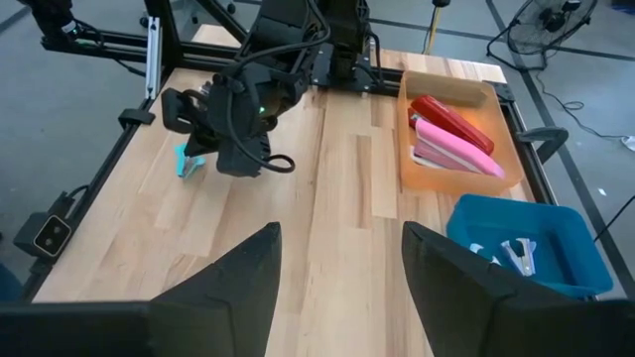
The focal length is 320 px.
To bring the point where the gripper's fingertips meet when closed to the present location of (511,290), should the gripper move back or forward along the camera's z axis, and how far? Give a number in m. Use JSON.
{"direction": "back", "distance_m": 0.048}

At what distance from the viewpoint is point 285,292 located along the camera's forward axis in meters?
0.432

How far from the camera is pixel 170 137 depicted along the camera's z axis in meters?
0.577

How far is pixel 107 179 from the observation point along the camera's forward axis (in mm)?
511

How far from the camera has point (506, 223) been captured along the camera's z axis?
50.9 cm

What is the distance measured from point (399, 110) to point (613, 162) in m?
2.012

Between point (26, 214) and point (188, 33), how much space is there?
4.103ft

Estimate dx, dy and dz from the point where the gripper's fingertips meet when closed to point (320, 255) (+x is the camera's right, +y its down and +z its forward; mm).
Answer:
(-2, 90, 359)

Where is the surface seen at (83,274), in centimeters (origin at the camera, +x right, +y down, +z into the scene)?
(-30.6, 12.4, 42.2)

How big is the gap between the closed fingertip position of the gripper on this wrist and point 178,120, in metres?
0.350

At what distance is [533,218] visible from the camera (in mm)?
496

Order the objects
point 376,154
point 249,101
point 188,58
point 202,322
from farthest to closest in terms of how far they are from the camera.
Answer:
point 188,58 > point 376,154 > point 249,101 > point 202,322

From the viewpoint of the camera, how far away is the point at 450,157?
53.8 cm

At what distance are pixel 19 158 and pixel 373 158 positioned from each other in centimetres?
182.6

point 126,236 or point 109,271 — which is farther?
point 126,236

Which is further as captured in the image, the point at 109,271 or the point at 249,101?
the point at 109,271

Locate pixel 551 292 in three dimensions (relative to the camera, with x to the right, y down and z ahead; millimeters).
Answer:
(45, 21, 61)

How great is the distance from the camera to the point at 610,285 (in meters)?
0.409

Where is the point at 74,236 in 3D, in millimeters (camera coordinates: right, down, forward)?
(-339, 79, 451)

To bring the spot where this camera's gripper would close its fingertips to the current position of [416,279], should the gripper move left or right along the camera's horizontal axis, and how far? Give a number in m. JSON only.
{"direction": "right", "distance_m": 0.019}

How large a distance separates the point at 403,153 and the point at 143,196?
42.9 cm

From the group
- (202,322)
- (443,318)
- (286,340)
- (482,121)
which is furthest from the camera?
(482,121)

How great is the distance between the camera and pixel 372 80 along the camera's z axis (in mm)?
692

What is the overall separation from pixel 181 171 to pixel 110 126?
1.513 m

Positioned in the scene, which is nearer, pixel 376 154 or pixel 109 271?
pixel 109 271

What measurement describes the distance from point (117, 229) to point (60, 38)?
49.7cm

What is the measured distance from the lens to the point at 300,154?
0.581 meters
